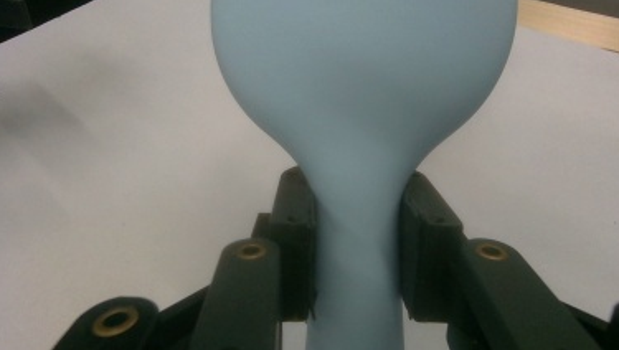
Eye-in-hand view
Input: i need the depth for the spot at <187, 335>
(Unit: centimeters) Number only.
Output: 6.5
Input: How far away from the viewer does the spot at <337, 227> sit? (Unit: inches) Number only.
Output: 3.4
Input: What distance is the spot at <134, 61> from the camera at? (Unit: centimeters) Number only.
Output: 36.9
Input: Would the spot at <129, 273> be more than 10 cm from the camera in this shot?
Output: yes
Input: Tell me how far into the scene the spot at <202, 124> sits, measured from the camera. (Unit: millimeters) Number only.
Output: 297
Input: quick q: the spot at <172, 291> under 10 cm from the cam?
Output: no
